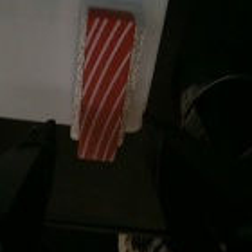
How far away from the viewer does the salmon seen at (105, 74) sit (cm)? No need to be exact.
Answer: Its depth is about 16 cm.
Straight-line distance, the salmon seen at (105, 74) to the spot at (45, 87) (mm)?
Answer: 48 mm or so.
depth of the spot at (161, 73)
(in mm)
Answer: Somewhere near 189 mm.
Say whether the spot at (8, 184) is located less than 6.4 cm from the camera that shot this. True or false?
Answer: False.
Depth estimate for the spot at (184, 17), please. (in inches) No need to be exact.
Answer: I'd say 7 in.
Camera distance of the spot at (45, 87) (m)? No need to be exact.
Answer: Close to 0.19 m.
